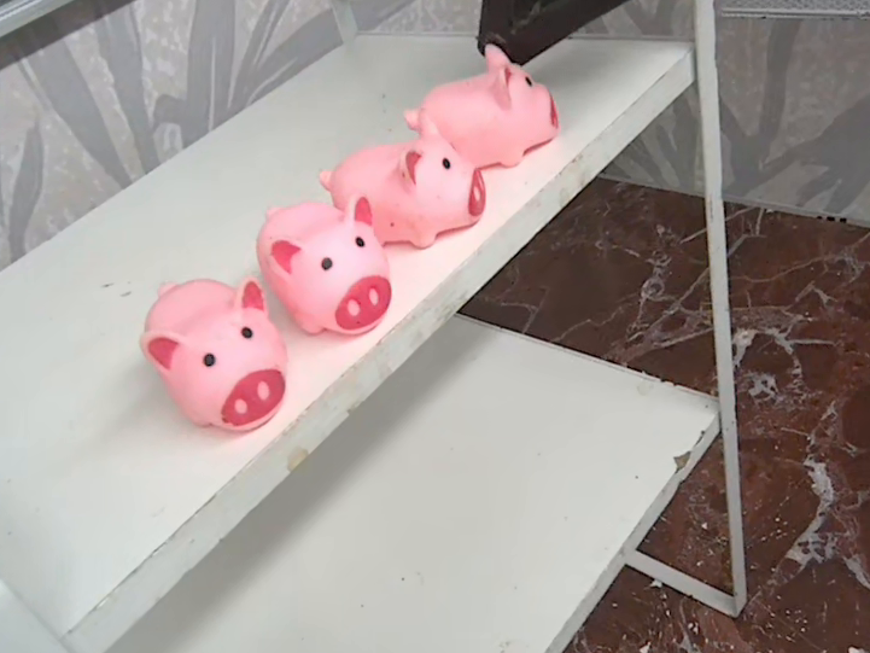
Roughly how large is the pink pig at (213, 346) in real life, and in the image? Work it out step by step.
Actual size: about 3.7 cm
Edges: (212, 281), (215, 425)
Size in pixels = sqrt((215 - 212)^2 + (425 - 281)^2) = 144 px
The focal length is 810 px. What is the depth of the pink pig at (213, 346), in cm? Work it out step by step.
Depth = focal length * actual size / size in pixels = 810 * 3.7 / 144 = 20.8 cm
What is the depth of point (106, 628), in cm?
18.2
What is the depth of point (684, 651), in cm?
49.9
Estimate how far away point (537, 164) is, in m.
0.27
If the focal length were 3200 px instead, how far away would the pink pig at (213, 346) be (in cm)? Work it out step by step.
Depth = focal length * actual size / size in pixels = 3200 * 3.7 / 144 = 82.2 cm
